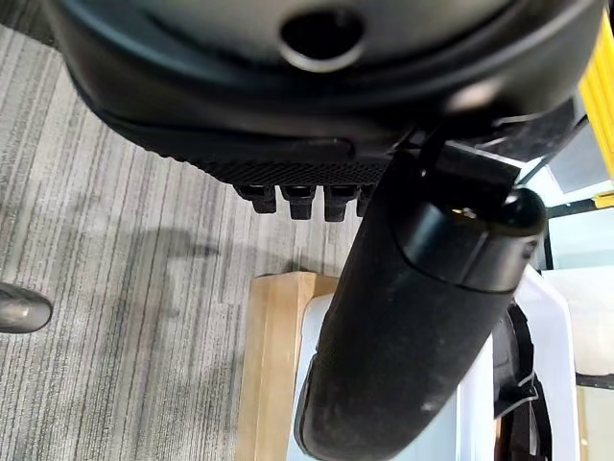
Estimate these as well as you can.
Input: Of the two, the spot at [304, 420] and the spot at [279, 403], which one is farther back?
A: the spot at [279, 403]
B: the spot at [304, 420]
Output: A
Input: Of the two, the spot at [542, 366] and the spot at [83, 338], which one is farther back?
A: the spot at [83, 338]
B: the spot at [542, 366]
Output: B
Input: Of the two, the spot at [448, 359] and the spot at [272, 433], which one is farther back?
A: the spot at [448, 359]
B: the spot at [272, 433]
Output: B
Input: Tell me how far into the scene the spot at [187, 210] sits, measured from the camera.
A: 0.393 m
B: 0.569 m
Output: B
